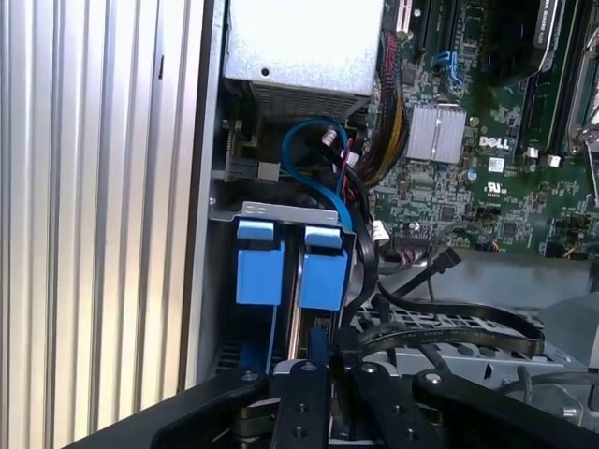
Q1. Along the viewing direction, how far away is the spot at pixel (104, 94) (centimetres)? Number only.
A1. 30.0

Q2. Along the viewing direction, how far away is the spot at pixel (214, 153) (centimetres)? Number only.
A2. 15.7

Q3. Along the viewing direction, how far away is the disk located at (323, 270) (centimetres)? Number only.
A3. 17.4

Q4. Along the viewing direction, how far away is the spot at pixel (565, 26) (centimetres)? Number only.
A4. 28.2

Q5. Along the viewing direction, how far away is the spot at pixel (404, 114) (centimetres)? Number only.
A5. 22.8

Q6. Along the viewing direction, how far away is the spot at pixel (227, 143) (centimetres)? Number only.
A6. 17.7

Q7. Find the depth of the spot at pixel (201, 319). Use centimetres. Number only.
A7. 16.6

